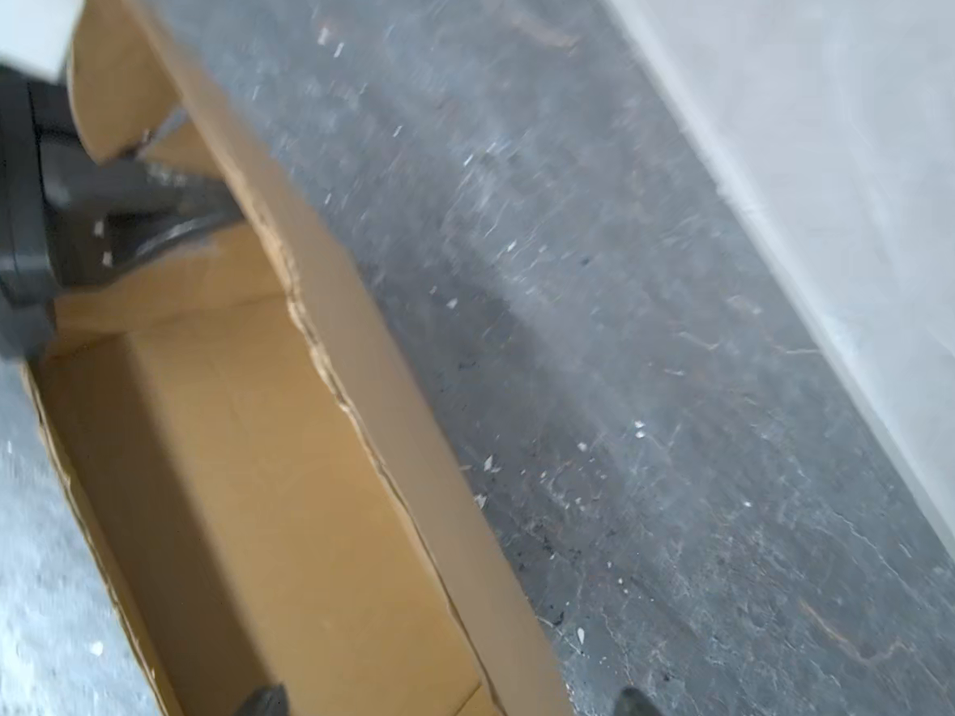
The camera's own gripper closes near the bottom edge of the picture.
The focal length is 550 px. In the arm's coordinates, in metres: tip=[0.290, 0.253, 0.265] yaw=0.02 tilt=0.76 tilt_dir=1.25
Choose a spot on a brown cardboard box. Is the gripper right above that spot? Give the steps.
Brown cardboard box: at (299, 556)
Going straight down, the gripper lands at: (320, 599)
Offset right in the image ≈ -0.013 m
Offset up in the image ≈ 0.021 m
Image right, in the arm's axes = (cos(yaw), sin(yaw)) = (cos(0.02), sin(0.02)) = (1.000, 0.020)
Image up, in the arm's axes = (-sin(yaw), cos(yaw)) = (-0.020, 1.000)
Move = offset right × image right + offset up × image up = -0.013 × (1.000, 0.020) + 0.021 × (-0.020, 1.000) = (-0.013, 0.021) m
Goal = tip + move = (0.290, 0.253) + (-0.013, 0.021) = (0.277, 0.274) m
Length of the move = √((-0.013)² + 0.021²) = 0.025 m
Lined up (within 0.02 m)? 0.025 ≥ 0.02, so no
